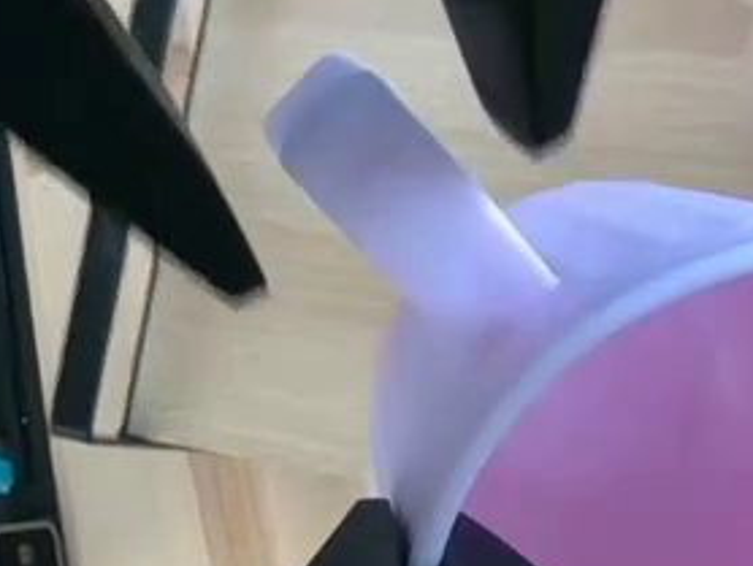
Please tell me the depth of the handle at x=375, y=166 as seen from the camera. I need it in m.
About 0.087 m
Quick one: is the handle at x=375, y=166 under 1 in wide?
Yes
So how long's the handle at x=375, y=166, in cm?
About 3.1 cm
